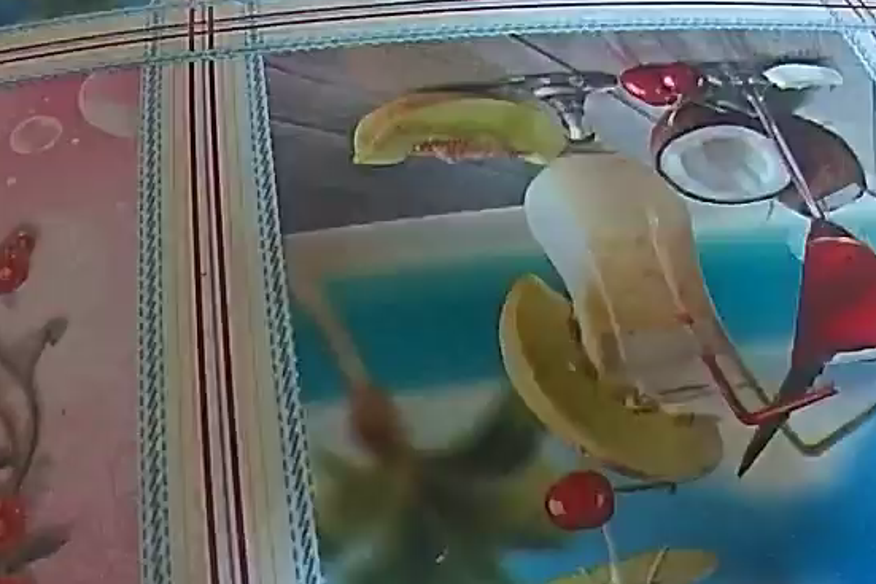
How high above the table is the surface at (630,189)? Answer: 0.0 centimeters
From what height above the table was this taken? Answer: 11.2 centimeters
